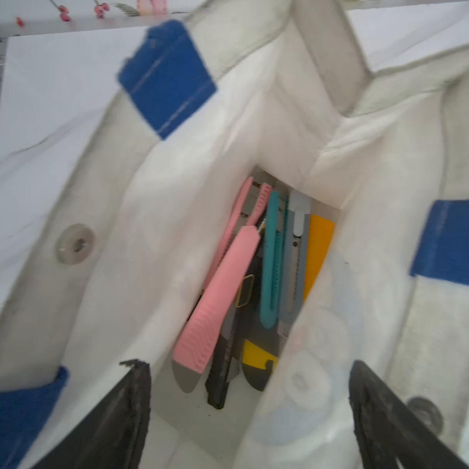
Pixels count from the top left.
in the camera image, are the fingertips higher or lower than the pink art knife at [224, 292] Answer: lower
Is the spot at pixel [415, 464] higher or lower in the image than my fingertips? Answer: lower
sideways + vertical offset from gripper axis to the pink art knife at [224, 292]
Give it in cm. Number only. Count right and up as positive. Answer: (-2.8, -9.2)
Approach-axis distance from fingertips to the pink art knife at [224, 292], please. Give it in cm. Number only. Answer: 15.5
